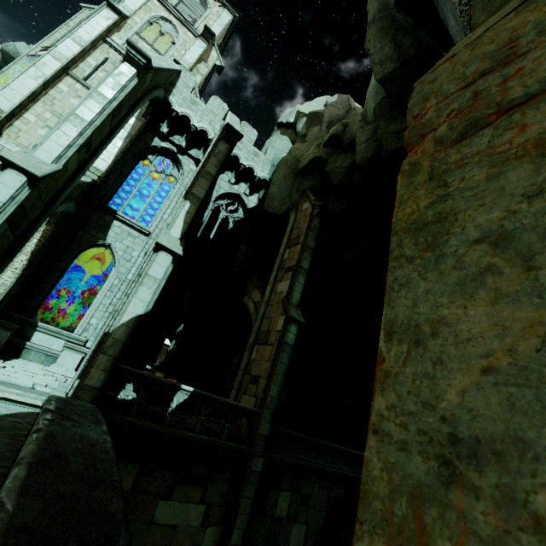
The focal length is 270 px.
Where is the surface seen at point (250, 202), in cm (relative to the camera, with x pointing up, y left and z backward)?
(484, 155, -1877)

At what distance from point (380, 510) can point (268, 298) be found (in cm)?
1310

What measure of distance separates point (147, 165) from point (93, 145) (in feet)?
21.5

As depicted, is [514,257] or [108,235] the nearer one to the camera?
[514,257]

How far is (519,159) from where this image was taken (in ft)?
2.59

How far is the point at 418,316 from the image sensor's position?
80cm

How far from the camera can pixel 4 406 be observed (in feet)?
15.1

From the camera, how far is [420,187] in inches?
41.3

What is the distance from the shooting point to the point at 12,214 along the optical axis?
7.39m

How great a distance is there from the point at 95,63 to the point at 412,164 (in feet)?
67.8

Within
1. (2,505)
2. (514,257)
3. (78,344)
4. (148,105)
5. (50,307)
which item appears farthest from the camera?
(50,307)

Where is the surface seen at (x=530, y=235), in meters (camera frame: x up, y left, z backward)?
(0.09, -0.63, -0.67)

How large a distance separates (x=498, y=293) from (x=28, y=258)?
15084 millimetres

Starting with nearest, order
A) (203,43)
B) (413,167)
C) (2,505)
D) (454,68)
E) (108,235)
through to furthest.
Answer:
(413,167)
(454,68)
(2,505)
(108,235)
(203,43)

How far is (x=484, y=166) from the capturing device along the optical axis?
0.87 meters

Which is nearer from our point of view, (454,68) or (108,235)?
(454,68)

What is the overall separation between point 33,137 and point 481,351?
59.2ft

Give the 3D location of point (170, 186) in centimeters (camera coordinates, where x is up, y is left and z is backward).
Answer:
(686, 815, -2164)

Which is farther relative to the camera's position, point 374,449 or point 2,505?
point 2,505

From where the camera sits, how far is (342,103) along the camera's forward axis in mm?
20734

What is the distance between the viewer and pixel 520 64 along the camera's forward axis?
0.96 metres

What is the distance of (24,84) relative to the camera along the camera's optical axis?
41.1 feet

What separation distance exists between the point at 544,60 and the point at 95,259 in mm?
23941
